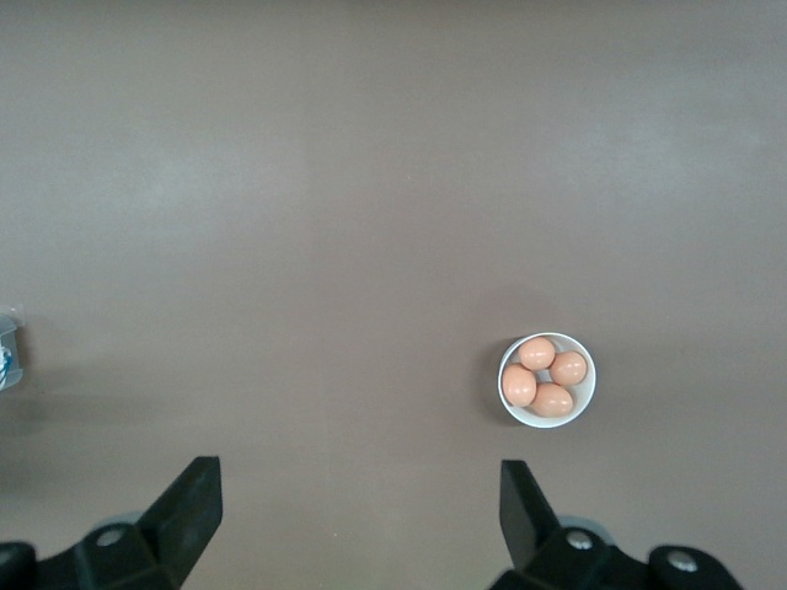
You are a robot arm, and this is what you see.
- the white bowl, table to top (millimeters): 42
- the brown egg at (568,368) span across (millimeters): 40
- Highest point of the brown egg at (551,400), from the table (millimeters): 59
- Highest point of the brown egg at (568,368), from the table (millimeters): 40
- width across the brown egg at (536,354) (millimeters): 40
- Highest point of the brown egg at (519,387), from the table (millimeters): 48
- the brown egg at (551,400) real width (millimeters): 44
